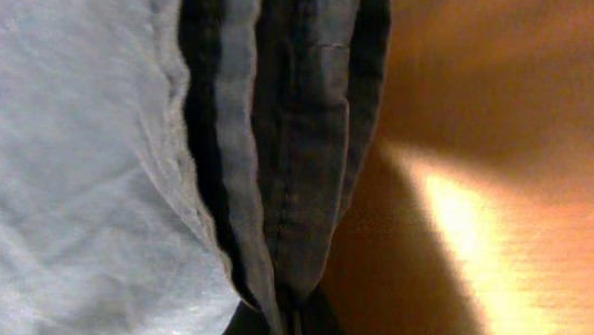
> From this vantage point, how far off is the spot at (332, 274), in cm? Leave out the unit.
14.9
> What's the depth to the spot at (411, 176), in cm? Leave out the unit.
12.7
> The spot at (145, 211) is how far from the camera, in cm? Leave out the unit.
15.5
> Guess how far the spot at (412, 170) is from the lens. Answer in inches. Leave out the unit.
5.0
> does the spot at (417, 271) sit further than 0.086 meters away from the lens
yep
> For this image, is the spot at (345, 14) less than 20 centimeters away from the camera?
yep
